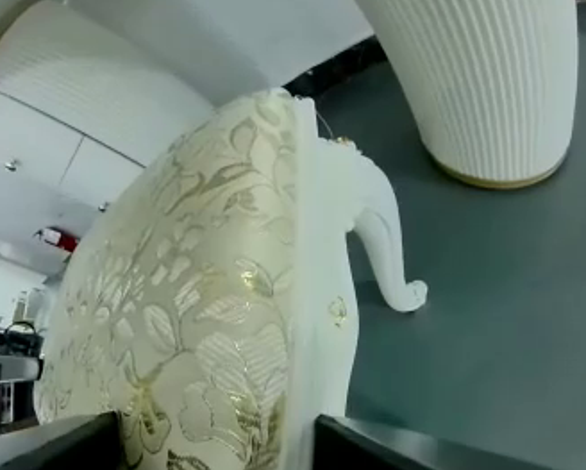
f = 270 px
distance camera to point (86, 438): 4.3 centimetres.
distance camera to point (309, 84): 86.6 centimetres.
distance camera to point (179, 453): 6.1 centimetres.
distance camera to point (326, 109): 81.8 centimetres.
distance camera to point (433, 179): 50.5 centimetres.
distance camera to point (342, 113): 76.5 centimetres.
